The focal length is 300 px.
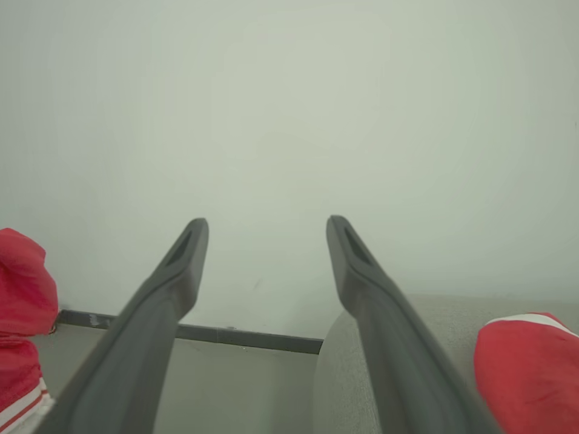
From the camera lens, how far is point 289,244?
0.719 meters

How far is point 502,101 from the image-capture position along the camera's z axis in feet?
1.978

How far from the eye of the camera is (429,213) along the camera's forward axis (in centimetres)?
68.3

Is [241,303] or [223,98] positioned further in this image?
[241,303]

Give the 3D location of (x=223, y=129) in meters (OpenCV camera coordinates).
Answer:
(-0.140, -0.185, 0.634)

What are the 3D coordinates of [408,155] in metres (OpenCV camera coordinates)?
(0.236, -0.121, 0.641)

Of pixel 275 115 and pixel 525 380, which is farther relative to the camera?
pixel 275 115

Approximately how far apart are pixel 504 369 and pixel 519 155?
0.514 m

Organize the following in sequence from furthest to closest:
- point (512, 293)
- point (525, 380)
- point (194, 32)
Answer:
point (512, 293), point (194, 32), point (525, 380)

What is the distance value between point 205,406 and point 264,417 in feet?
0.445

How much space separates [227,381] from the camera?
2.293 feet

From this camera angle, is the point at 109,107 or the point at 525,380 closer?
the point at 525,380

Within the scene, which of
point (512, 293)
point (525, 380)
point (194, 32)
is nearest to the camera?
point (525, 380)

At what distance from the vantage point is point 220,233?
71.3cm

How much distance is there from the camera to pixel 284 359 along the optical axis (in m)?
0.790

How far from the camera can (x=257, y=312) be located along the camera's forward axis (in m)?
0.791

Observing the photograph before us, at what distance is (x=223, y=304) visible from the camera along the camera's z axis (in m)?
0.784

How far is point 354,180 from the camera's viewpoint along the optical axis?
66.2 centimetres

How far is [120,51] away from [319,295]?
0.701 m

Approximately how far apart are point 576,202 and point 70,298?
125.8 cm

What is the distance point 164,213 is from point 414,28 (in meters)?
0.622

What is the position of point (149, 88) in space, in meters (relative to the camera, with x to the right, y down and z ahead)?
(-0.290, -0.269, 0.610)

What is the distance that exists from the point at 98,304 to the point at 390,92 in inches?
35.70
